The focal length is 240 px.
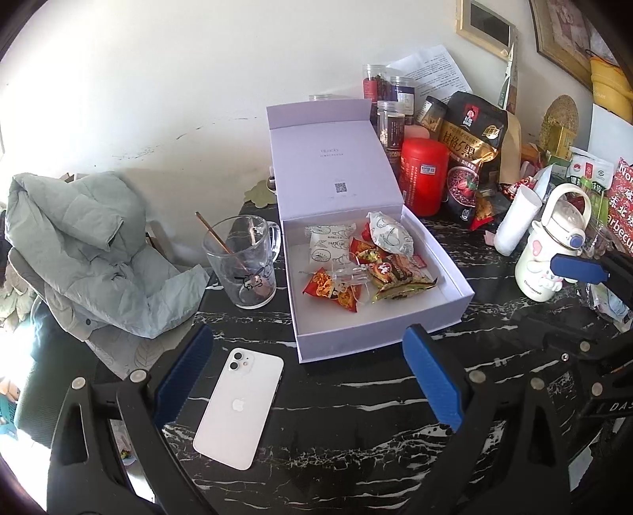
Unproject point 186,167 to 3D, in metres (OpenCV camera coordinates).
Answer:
(-0.378, -0.265, 0.649)

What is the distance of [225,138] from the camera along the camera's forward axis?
596 millimetres

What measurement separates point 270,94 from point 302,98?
8.4 cm

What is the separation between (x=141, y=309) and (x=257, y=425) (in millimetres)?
576

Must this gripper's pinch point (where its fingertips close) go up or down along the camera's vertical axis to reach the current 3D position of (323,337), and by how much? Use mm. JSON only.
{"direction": "down", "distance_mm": 50}

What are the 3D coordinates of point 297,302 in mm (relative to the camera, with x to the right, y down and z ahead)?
(-16, 68, 333)

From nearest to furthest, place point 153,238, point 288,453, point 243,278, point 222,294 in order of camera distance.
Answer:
1. point 288,453
2. point 243,278
3. point 222,294
4. point 153,238

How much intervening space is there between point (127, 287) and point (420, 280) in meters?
0.733

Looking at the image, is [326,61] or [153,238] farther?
[153,238]

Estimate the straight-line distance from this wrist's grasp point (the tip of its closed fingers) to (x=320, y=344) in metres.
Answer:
0.130

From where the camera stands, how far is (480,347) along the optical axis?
243mm

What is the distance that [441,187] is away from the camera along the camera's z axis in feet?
1.420

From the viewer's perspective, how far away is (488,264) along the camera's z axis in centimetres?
35.1

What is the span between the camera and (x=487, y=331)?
258 millimetres

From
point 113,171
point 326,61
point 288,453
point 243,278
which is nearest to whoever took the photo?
point 288,453

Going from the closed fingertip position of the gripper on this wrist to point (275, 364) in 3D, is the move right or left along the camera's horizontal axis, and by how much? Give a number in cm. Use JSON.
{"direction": "left", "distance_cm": 3.9}

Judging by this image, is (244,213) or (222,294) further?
(244,213)

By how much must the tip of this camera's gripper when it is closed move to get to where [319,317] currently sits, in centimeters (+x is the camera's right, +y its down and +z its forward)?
(1.3, 4.9, 18.2)

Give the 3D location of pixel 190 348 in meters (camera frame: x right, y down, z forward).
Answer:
(-0.048, 0.038, 0.085)

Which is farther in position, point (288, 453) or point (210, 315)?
point (210, 315)

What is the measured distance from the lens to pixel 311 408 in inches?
8.74

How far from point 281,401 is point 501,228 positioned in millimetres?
472

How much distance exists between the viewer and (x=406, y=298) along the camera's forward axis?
319mm

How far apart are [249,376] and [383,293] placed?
190mm

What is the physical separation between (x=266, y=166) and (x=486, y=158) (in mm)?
556

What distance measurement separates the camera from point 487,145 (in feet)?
1.089

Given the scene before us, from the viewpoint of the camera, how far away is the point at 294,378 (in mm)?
251
